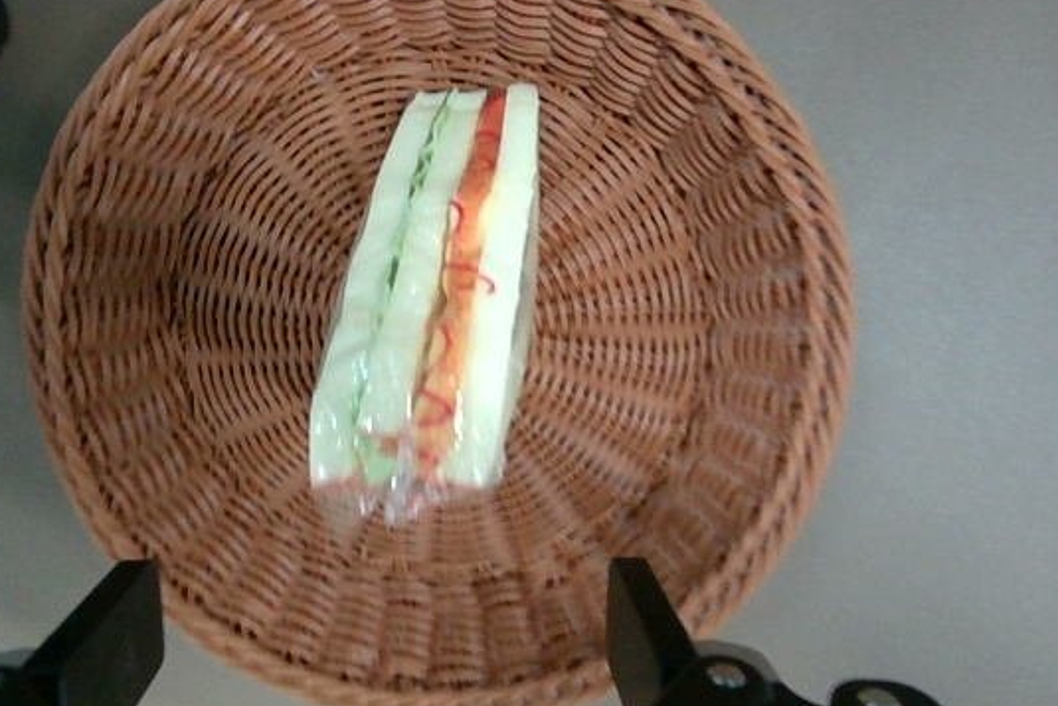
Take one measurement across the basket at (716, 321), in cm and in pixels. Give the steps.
Actual size ≈ 29.1 cm
Edge pixels: (81, 514), (789, 111)
Size in pixels = √((789 - 81)² + (514 - 111)²) = 815 px
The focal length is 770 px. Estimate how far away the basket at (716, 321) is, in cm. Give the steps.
Distance from the camera = focal length · actual size / size in pixels = 770 · 29.1 / 815 = 27.5 cm
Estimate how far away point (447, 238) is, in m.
0.233
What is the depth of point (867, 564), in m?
0.328
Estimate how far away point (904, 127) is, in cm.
29.7
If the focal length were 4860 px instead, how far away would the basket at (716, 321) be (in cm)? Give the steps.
Distance from the camera = focal length · actual size / size in pixels = 4860 · 29.1 / 815 = 173.5 cm
